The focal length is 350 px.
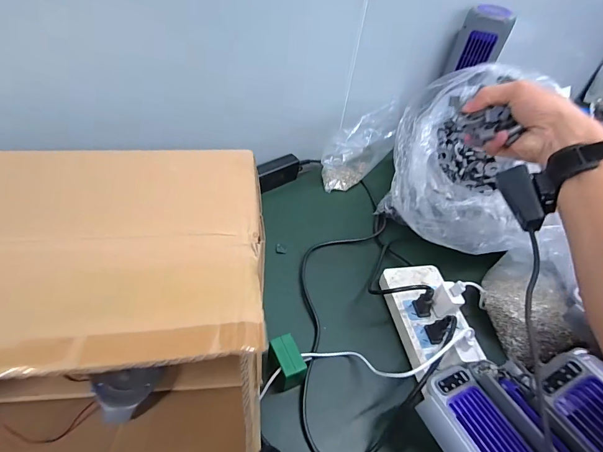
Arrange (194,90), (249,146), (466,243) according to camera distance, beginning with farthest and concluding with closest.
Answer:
(249,146) > (194,90) > (466,243)

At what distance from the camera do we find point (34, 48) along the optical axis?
51.1cm

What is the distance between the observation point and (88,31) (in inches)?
22.81

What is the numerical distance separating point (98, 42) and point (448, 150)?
2.172ft

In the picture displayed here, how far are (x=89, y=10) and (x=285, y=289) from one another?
1.877 ft

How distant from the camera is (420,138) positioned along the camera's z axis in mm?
576

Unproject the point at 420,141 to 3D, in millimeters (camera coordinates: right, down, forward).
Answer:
(189, -135, 575)

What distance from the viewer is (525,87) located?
1.312 ft

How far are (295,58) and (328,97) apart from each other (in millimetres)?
125

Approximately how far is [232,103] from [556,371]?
0.77m

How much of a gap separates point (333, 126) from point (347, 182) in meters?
0.21

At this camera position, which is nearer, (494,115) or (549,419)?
(549,419)

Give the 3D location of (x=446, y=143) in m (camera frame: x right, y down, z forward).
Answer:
(0.276, -0.158, 0.689)

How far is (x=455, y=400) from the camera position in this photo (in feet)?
1.23

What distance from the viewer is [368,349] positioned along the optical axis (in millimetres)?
512

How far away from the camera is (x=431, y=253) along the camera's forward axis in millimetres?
631

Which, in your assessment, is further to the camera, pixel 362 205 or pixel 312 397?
pixel 362 205

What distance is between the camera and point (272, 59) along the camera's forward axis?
2.760 feet

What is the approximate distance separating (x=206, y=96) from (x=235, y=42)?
0.14 m

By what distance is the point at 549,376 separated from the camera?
0.38 m

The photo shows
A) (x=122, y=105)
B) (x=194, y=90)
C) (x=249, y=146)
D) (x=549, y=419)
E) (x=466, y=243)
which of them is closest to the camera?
(x=549, y=419)

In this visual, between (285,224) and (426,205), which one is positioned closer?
(426,205)

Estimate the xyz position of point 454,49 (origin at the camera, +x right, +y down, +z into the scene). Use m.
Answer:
(0.314, -0.365, 0.747)
